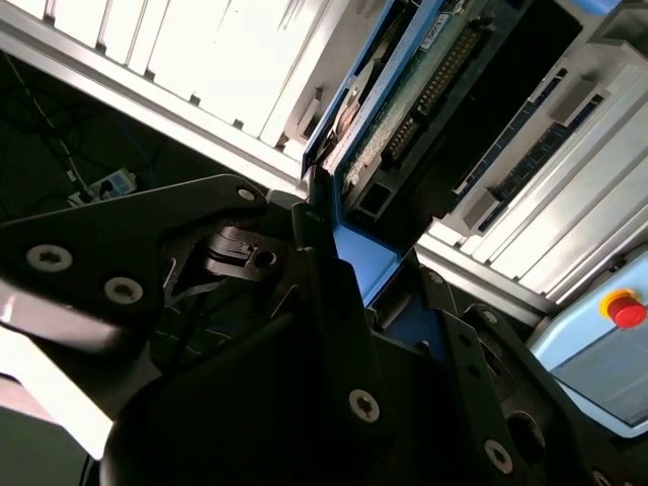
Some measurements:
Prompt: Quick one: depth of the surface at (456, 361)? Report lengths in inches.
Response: 3.4

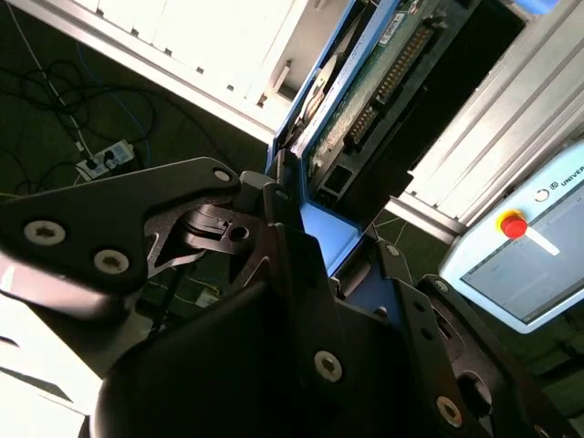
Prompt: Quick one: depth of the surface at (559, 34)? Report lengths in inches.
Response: 15.6

